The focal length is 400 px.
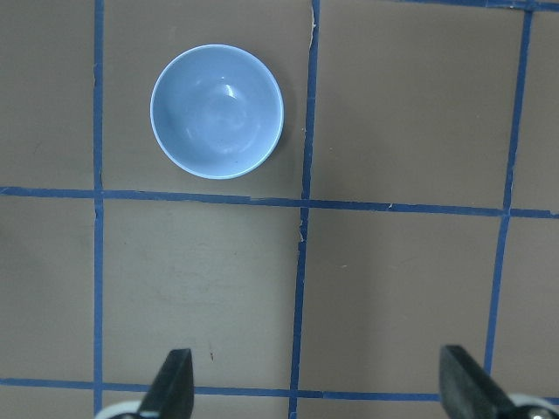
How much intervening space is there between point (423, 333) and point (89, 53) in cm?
51.2

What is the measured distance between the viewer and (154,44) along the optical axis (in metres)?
0.45

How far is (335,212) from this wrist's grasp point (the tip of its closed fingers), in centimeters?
32.9

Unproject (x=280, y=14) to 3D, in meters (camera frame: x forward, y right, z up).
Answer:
(0.453, -0.001, 0.220)

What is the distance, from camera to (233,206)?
0.48m

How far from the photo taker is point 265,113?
433 millimetres

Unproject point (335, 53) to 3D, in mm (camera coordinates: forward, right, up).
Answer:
(459, 61, 179)

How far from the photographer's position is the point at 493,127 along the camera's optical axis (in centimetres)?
47.3

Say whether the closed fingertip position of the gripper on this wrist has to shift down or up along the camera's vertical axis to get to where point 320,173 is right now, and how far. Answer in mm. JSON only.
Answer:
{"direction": "up", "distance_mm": 102}

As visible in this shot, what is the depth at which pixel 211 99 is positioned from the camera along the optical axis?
0.45 m

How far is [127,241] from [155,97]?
0.18 m

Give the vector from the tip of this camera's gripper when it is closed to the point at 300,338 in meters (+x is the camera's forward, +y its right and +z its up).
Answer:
(0.336, 0.010, -0.098)

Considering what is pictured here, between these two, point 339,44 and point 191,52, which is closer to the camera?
point 191,52

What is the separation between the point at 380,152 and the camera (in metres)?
0.47

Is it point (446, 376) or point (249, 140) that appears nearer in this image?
point (446, 376)

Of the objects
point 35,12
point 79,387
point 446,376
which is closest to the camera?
point 446,376

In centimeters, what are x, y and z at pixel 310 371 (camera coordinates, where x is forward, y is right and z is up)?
(50.1, 3.5, -19.9)

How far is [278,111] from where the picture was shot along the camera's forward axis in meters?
0.41

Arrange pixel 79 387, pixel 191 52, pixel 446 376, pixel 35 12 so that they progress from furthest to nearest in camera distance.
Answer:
pixel 79 387
pixel 35 12
pixel 191 52
pixel 446 376

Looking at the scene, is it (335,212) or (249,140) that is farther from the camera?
(335,212)

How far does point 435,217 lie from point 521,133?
14.0 cm

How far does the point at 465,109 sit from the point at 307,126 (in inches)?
7.26

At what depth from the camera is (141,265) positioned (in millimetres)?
482

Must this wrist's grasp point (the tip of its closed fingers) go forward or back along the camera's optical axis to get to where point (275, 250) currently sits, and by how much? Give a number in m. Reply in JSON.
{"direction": "forward", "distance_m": 0.323}

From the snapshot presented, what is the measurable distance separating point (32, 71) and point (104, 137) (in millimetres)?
107

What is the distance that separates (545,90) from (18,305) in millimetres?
673

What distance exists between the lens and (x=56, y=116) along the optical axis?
0.46 m
